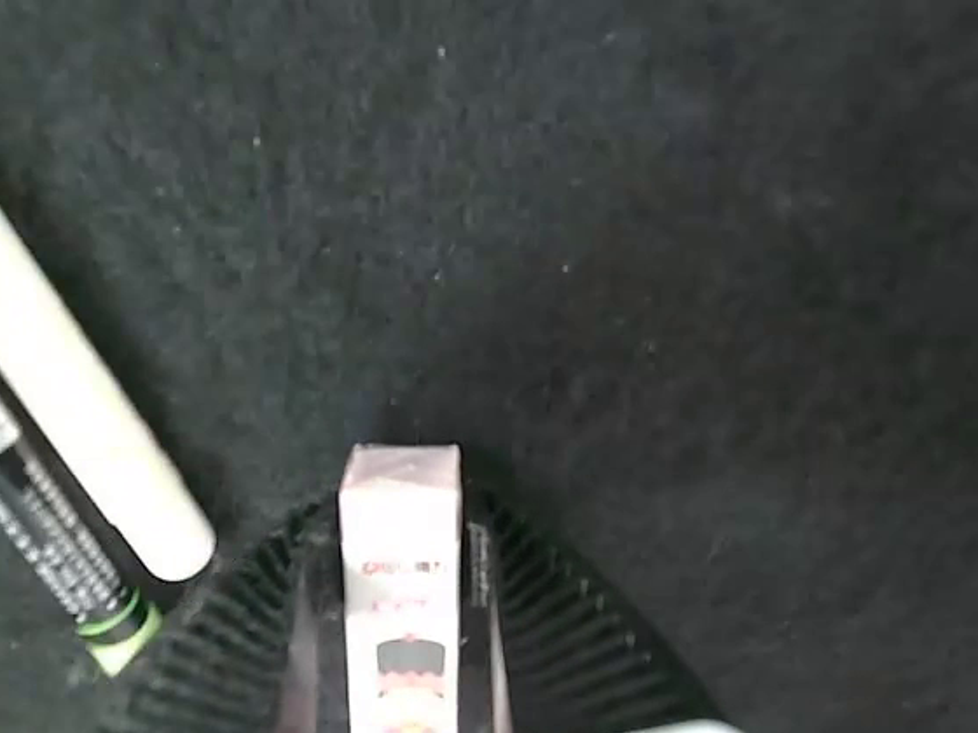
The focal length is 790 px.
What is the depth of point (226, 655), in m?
0.096
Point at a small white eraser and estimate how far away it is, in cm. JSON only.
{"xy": [399, 493], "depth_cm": 11.2}
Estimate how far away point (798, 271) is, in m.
0.106
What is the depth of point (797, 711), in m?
0.145
